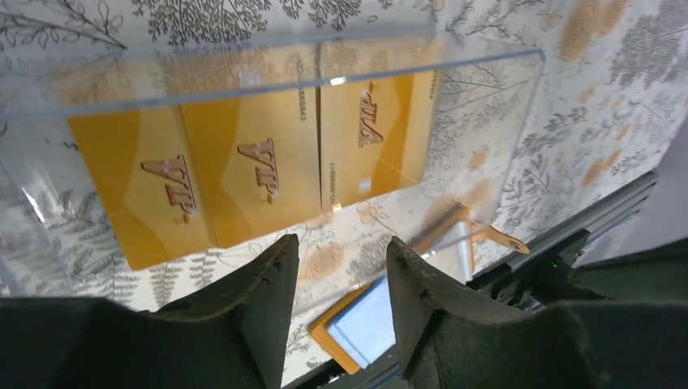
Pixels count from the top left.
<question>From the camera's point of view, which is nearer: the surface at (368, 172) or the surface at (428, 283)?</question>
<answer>The surface at (428, 283)</answer>
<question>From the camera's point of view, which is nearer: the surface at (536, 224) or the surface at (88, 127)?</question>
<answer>The surface at (88, 127)</answer>
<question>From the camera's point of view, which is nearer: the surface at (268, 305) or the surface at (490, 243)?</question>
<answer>The surface at (268, 305)</answer>
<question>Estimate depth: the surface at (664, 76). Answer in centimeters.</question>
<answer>38.4 cm</answer>
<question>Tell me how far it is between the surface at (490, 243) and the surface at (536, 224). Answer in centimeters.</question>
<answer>8.4 cm</answer>
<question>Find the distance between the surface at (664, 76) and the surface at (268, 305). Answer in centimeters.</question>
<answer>50.1 cm</answer>
